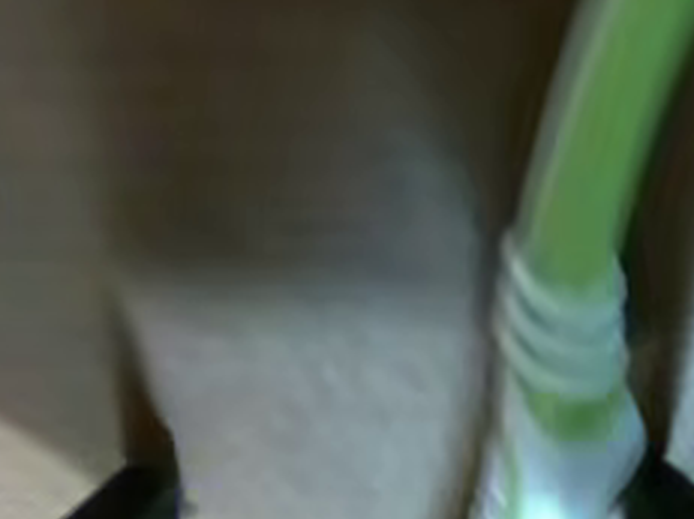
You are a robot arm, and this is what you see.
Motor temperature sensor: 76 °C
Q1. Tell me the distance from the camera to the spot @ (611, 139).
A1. 2.6 inches.

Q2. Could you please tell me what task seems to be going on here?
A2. The task isn't clear from this blurry close-up, though a green, stalk-like object is right in front of the camera.

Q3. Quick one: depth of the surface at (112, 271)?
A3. 3.1 inches.

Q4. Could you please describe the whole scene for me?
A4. A long green object runs down the right side of the view, with whitish rings around it and a pale, translucent-looking lower part. Behind it are blurred grey and brown areas, with dark shapes near the bottom corners. The image is too soft to make out much more detail.

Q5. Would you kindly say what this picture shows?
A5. It is a blurry close-up of a long green object with a pale, ringed band around it, in front of grey and brown surfaces.

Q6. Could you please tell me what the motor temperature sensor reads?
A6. The motor temperature sensor reads 76 °C.

